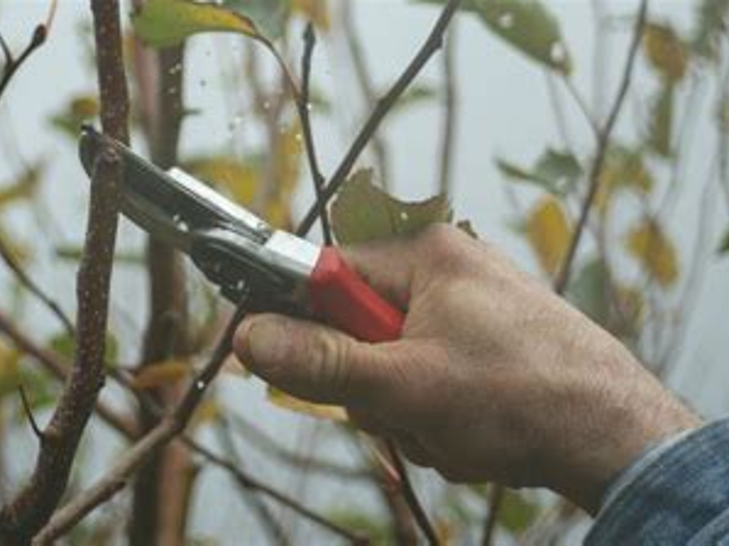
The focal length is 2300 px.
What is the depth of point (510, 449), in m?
0.825
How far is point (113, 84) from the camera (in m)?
0.743
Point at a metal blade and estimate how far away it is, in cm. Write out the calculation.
Location: (170, 197)
Opposite edges: (79, 150), (265, 241)
Size in pixels = √((265 - 79)² + (241 - 150)²) = 207 px
Actual size ≈ 7.3 cm
Distance = focal length · actual size / size in pixels = 2300 · 7.3 / 207 = 81.1 cm
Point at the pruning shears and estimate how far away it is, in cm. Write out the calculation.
Location: (245, 248)
Opposite edges: (79, 150), (397, 336)
Size in pixels = √((397 - 79)² + (336 - 150)²) = 368 px
Actual size ≈ 13.0 cm
Distance = focal length · actual size / size in pixels = 2300 · 13.0 / 368 = 81.2 cm
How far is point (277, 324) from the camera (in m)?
0.811
